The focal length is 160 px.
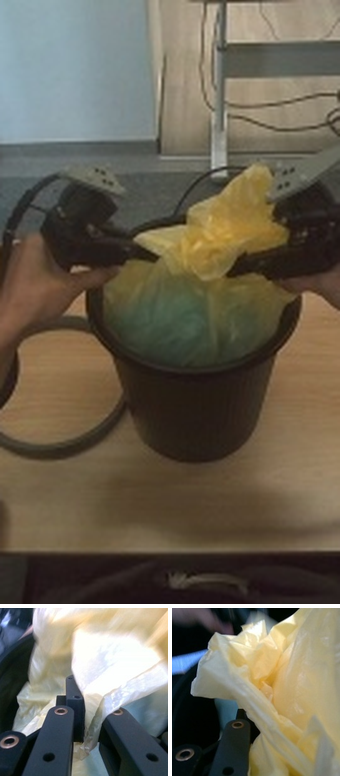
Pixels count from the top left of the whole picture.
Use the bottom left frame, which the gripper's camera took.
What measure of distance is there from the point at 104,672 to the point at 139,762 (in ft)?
0.183

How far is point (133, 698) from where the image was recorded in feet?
0.292

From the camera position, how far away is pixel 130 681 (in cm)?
8.9

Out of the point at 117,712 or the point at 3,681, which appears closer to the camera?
the point at 117,712

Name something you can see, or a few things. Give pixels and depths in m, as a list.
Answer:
- bag (120, 667): 0.095 m

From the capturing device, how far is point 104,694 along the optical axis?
84 mm

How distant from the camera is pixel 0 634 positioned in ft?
4.877

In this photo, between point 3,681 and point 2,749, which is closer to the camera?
point 2,749

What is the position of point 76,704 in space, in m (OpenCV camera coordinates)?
(-0.004, 0.007, 0.086)

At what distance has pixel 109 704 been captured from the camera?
8.3 centimetres

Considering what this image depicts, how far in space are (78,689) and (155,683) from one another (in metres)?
0.044

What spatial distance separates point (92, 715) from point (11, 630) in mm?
1759

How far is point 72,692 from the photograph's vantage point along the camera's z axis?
0.307ft

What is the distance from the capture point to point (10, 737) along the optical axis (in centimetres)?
6.1

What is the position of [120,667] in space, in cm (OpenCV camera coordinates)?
(2.1, -1.5, 9.5)

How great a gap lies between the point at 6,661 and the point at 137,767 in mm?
171

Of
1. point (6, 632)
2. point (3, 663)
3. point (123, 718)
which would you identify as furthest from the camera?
point (6, 632)

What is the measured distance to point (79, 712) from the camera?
8.7 cm
